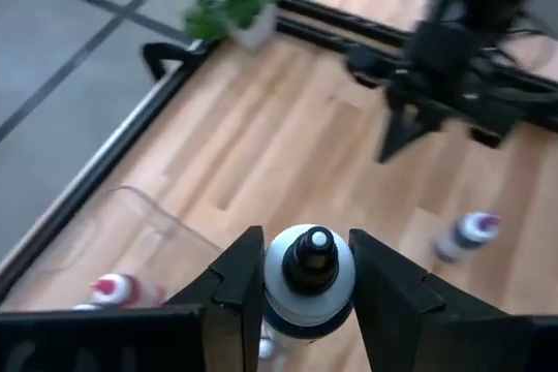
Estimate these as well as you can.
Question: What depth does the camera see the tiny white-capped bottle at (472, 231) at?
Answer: 33.5 centimetres

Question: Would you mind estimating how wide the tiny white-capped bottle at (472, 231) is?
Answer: 3.5 centimetres

